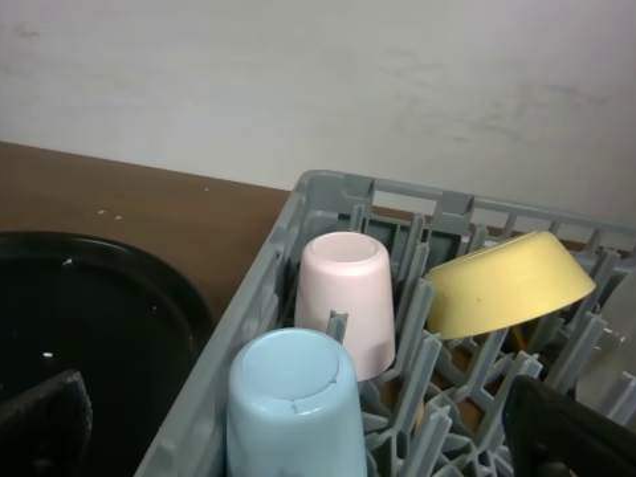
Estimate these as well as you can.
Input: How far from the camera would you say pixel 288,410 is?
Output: 174 mm.
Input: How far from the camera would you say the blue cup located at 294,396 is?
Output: 178 mm.
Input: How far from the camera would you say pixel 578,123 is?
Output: 547 mm.
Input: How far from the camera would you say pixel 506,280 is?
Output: 287 mm.
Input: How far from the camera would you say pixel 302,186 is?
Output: 398 mm.
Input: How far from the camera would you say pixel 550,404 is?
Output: 82 mm.
